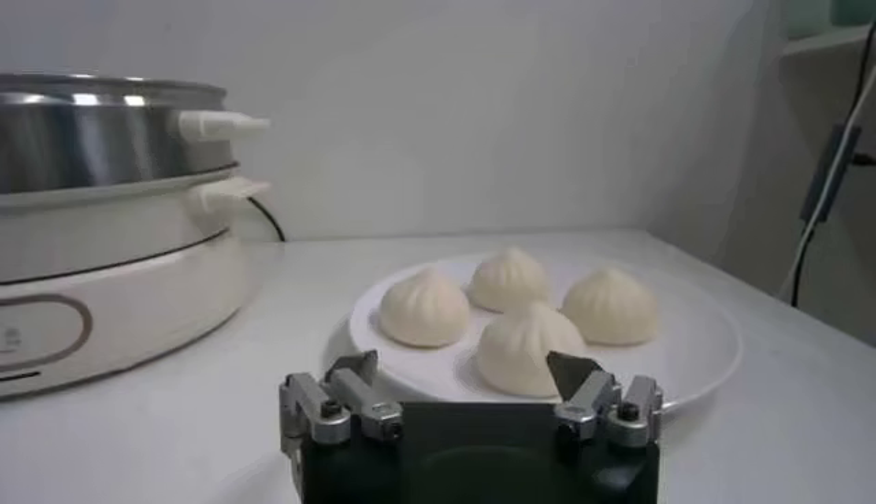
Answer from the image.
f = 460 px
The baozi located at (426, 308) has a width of 7 centimetres.
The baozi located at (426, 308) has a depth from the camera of 36 centimetres.
